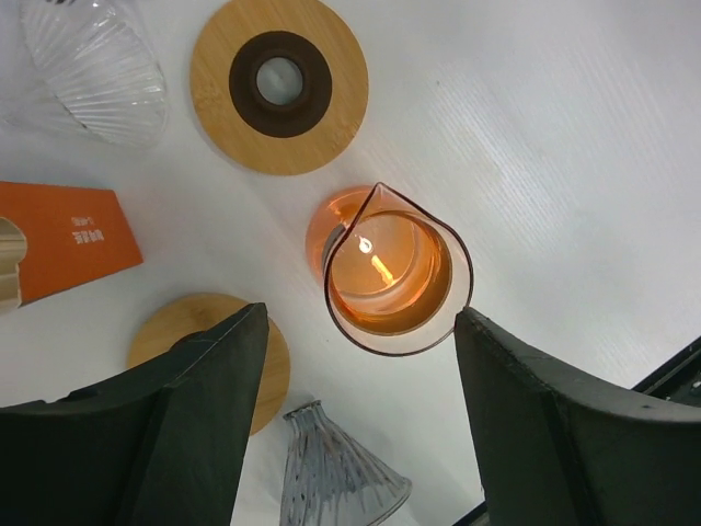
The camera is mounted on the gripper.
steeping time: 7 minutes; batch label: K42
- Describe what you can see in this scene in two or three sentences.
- An orange-tinted glass vessel with a pouring lip stands on a white surface, between the two dark fingers of a gripper. Around it are two round wooden pieces, two clear ribbed glass pieces and an orange box with an open end.
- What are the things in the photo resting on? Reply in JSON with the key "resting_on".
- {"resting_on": "a white surface"}
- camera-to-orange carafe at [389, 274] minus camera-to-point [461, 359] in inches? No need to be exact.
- 7 in
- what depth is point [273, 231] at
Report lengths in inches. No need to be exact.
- 12 in
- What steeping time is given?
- The steeping time given is 7 minutes.
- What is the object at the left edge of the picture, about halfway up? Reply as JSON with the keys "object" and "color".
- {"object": "box", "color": "orange"}
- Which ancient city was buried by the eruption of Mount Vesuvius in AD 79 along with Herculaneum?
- Pompeii was buried by the eruption along with Herculaneum.
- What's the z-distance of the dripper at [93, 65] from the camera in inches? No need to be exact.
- 11 in
